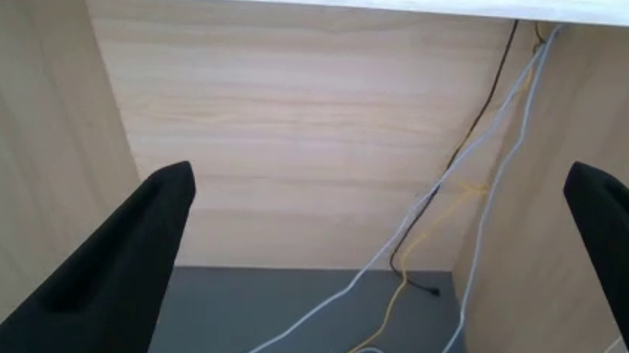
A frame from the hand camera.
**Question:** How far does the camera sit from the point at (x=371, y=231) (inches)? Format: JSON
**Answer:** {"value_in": 46.6}

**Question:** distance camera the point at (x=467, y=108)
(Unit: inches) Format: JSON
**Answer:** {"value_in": 36.6}

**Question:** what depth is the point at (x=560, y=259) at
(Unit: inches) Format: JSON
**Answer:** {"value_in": 29.6}

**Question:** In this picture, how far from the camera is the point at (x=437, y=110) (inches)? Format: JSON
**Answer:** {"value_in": 36.8}

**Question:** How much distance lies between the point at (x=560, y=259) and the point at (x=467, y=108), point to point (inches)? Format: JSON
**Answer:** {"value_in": 12.9}

